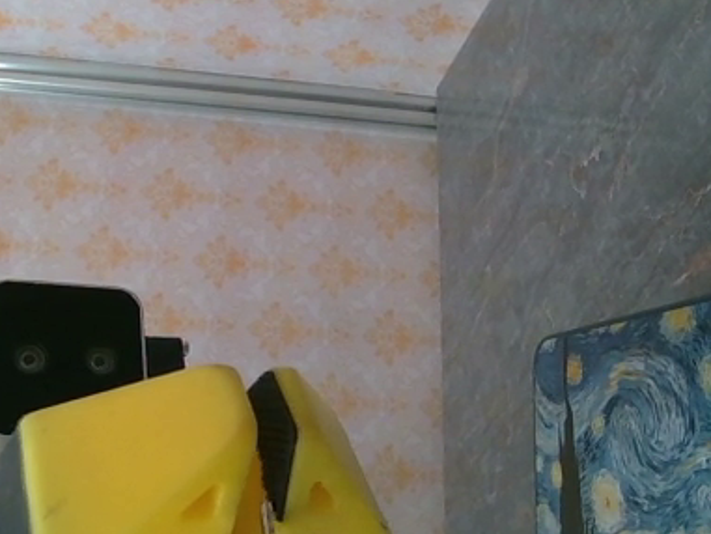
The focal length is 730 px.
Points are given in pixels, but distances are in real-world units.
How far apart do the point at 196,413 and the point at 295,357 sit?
0.66m

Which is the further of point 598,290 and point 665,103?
point 598,290

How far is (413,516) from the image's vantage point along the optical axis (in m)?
0.74

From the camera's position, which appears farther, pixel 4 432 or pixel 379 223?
pixel 379 223

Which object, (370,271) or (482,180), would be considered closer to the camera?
(482,180)

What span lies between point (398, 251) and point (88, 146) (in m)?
0.36

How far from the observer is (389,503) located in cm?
73.8

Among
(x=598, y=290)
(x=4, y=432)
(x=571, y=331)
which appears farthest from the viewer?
(x=598, y=290)

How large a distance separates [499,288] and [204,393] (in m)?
0.50

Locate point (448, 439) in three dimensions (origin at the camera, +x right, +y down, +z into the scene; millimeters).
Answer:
(85, 159, 673)

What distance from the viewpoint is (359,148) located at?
842 millimetres

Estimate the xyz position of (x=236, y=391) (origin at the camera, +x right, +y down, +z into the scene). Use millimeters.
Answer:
(-18, 18, 106)

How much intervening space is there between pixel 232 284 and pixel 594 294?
42.1 cm

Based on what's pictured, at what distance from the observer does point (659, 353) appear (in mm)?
252

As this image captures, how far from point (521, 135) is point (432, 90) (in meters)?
0.29

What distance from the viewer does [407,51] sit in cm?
76.2

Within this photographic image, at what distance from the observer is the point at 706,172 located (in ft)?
1.17

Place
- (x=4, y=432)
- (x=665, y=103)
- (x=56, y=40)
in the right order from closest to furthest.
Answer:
(x=4, y=432) → (x=665, y=103) → (x=56, y=40)

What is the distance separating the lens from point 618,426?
0.27m

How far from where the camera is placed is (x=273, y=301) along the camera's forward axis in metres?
0.77

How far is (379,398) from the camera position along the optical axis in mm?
764

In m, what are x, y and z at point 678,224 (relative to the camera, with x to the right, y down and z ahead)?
(0.158, -0.020, 0.372)

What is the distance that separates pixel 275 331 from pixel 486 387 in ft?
0.83
